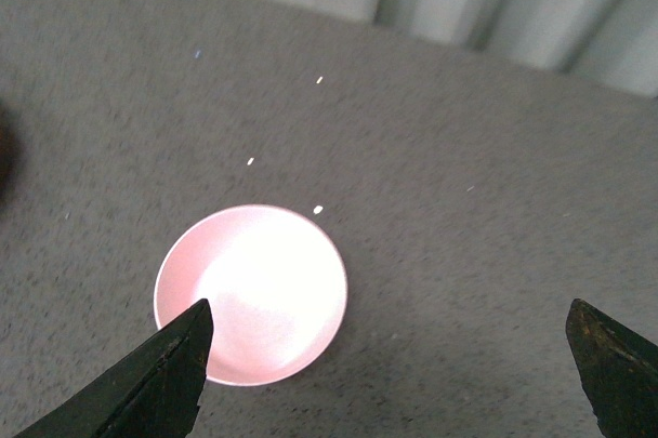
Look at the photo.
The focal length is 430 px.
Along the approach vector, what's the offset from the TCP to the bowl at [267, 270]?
About 19.0 centimeters.
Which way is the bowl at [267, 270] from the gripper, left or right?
Left.
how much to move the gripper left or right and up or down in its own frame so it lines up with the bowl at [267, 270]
Left: 6.9 centimeters, down: 13.5 centimeters.
